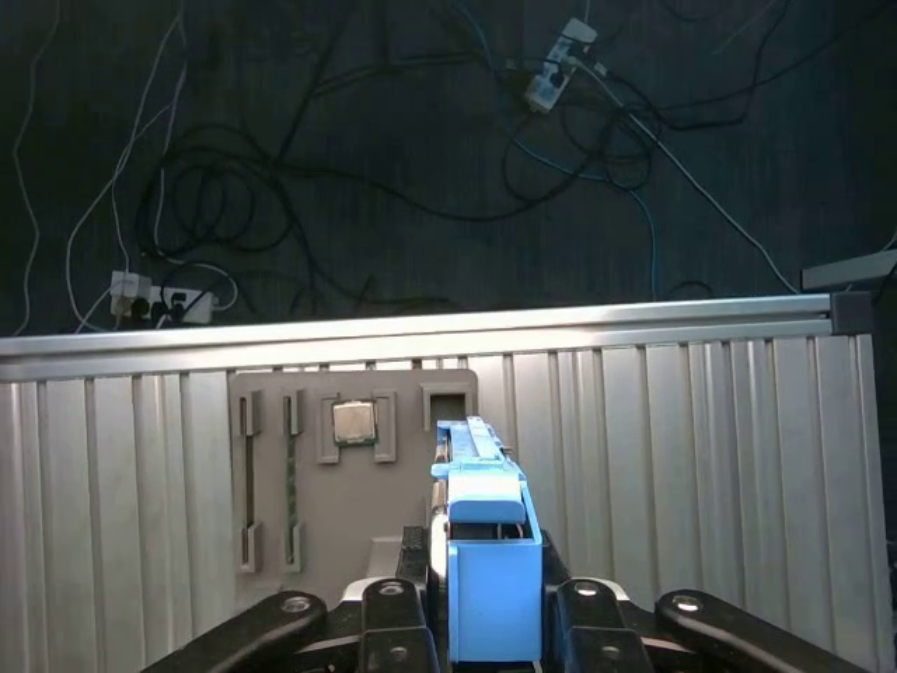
- the square chip physical width: 3.4 centimeters
- camera range to the desk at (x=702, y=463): 49.2 centimeters
- the disk or the grey tray in front: The disk
- the grey tray at (x=281, y=478) → the desk length: 36.9 centimeters
